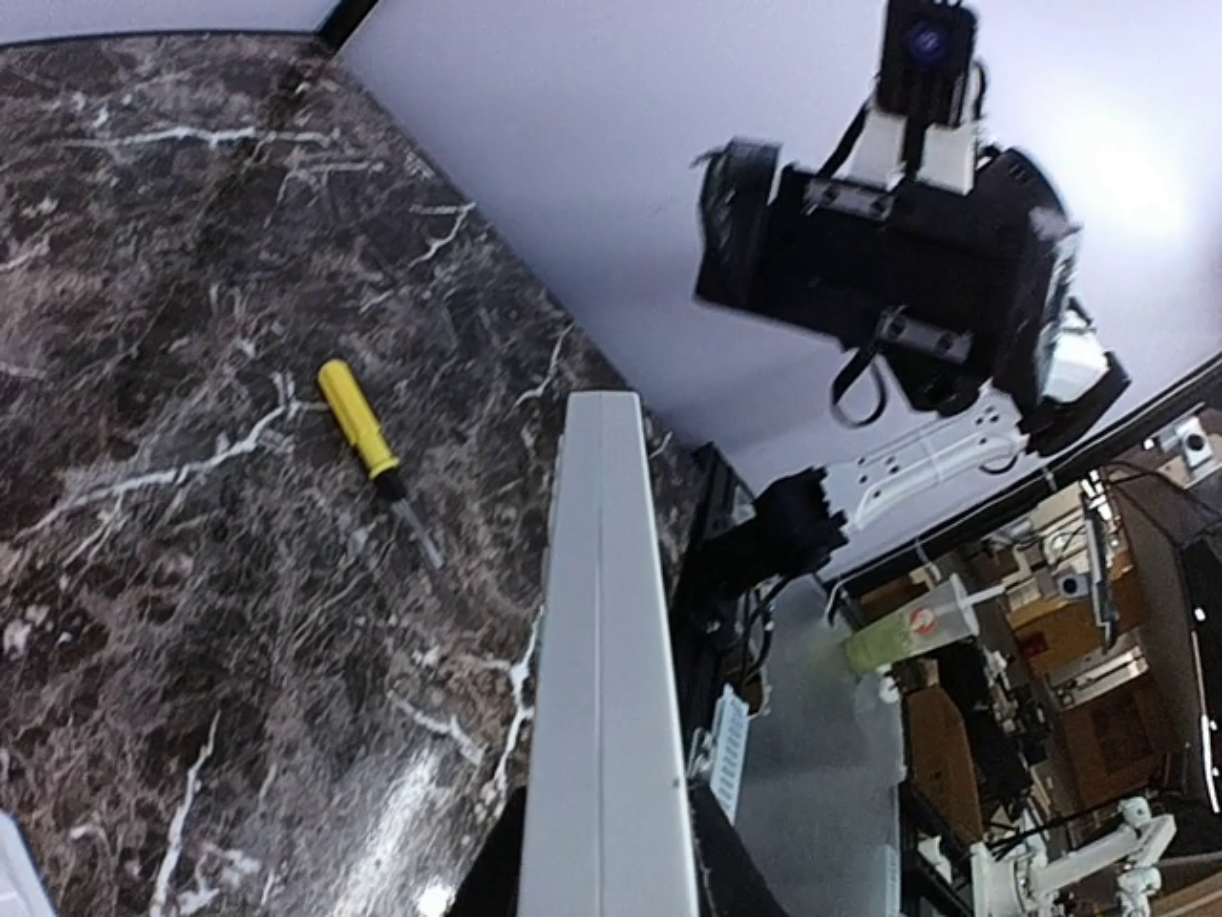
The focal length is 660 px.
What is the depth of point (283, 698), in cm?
27.7
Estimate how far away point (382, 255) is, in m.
0.51
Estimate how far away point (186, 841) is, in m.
0.20
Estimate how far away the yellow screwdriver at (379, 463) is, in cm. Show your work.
Physical span ≈ 14.7 cm
Edges: (326, 363), (435, 567)
Span in pixels = √((435 − 326)² + (567 − 363)²) = 231 px
Depth = focal length × physical span ÷ span in pixels = 660 × 14.7 ÷ 231 = 42.0 cm
